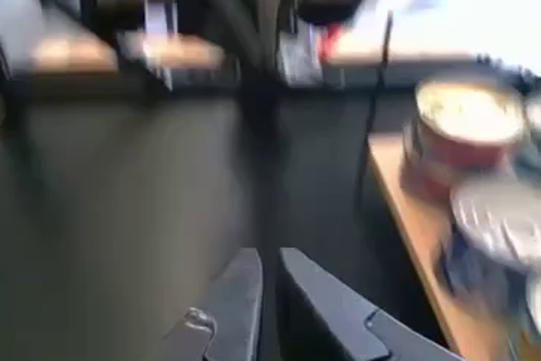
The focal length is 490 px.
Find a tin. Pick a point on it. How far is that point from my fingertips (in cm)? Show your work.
Where the fingertips would meet: pixel (276, 274), depth ≈ 10.9 cm
Tin: pixel (468, 124), depth ≈ 38.4 cm
Forward = object depth − fingertip depth = 38.4 − 10.9 = 27.5 cm
Right of the fingertips ≈ 17.9 cm
Down from the fingertips ≈ -7.2 cm
Total distance = √(forward² + right² + down²) = √(27.5² + 17.9² + (-7.2)²) = 33.6 cm
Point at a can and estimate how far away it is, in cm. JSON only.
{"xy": [519, 231], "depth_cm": 32.7}
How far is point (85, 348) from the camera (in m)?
0.39
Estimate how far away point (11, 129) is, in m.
0.63
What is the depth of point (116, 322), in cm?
40.2
